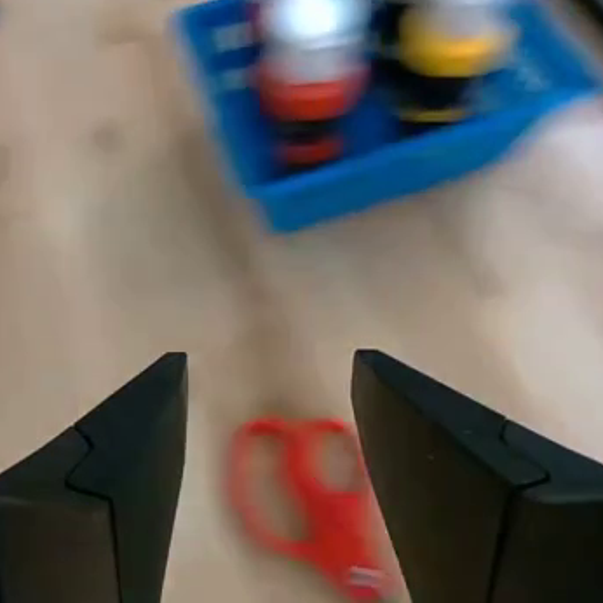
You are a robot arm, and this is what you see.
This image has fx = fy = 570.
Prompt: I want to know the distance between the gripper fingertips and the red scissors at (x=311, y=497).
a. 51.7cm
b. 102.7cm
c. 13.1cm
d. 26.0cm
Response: c.

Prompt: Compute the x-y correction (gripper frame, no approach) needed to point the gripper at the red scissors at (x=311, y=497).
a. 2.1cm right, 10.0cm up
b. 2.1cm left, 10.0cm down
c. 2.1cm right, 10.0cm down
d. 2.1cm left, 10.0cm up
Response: c.

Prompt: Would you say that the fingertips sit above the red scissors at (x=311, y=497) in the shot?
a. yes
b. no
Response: a.

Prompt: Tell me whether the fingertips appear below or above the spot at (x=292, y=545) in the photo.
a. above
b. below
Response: a.

